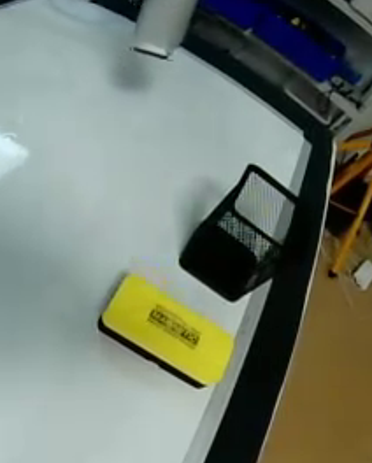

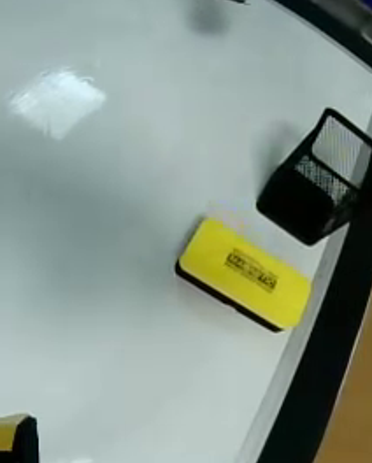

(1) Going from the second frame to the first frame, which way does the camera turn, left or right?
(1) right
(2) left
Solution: 1
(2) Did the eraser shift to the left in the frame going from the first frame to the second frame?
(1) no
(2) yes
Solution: 1
